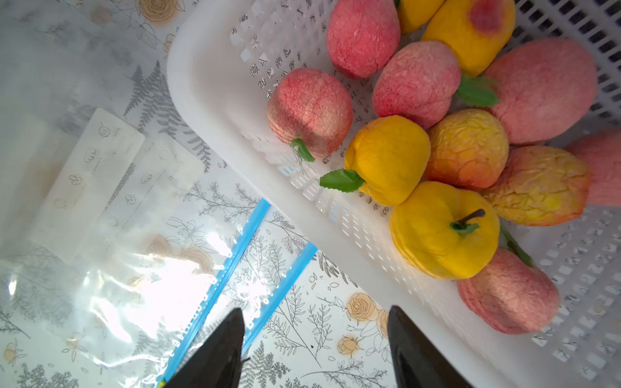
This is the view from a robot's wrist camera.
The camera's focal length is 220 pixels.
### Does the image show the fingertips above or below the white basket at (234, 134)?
Below.

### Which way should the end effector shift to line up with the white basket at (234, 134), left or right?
Left.

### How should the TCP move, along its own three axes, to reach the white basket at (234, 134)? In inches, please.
Left 1.8 inches, up 2.4 inches, forward 2.4 inches.

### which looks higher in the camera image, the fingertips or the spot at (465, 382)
The fingertips.

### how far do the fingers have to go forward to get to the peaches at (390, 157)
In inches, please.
3.3 inches.

